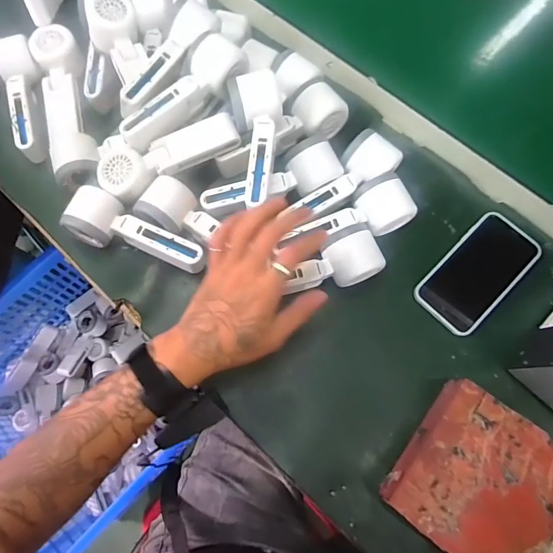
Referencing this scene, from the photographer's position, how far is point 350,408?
0.456 meters

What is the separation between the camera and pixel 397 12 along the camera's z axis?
2.526ft

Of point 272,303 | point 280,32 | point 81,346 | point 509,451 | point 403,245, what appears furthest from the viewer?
point 81,346

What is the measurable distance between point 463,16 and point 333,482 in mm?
776

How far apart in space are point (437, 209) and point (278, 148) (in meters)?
0.205

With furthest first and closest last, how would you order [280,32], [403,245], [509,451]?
[280,32], [403,245], [509,451]

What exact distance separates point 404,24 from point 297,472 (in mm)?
793

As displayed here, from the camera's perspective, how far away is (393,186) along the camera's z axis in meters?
0.476

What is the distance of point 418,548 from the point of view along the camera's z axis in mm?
423

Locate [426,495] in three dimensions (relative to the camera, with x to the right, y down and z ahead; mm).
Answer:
(135, 201, 400)

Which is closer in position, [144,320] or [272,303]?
[272,303]

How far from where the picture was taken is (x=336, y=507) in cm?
42.7

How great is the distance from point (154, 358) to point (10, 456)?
0.139 metres

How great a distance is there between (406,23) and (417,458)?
0.757 meters

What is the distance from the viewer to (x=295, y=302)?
39.6 centimetres

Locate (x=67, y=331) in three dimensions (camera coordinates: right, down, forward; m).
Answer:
(-0.508, 0.133, 0.964)

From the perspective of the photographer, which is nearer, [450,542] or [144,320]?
[450,542]

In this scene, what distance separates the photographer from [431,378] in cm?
47.1

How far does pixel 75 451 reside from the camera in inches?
13.04

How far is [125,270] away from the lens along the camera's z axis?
1.593ft

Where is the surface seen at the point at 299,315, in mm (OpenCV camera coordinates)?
(20, 37, 400)

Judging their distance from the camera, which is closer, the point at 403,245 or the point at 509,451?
the point at 509,451

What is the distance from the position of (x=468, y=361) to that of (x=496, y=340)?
0.038 m
